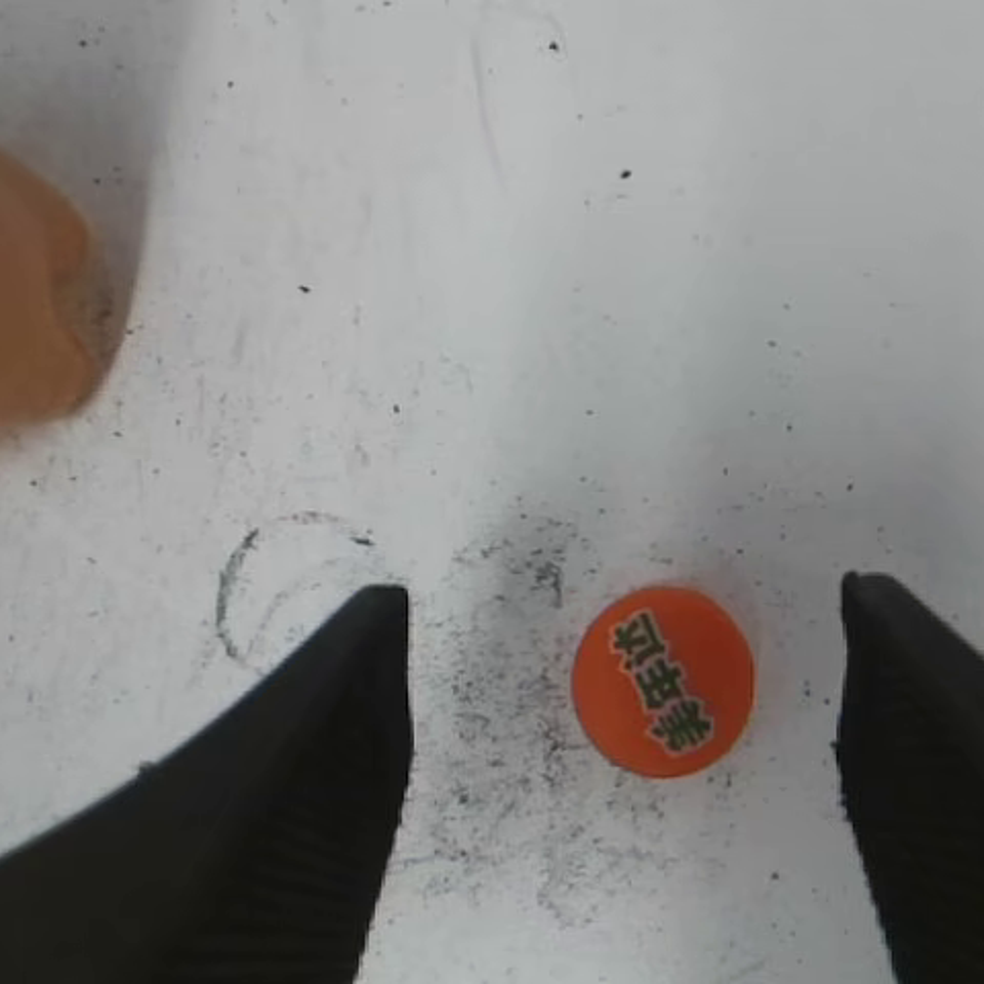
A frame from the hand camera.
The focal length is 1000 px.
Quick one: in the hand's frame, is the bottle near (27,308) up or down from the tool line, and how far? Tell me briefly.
Move the gripper 2.9 centimetres up.

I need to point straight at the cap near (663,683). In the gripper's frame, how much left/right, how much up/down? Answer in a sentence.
It's 0.6 centimetres right and 2.2 centimetres down in the gripper's frame.

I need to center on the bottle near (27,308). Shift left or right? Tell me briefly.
The answer is left.

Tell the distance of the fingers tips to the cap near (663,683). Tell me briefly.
My estimate: 3.5 centimetres.

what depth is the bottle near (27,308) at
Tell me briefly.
15.5 centimetres from the camera.

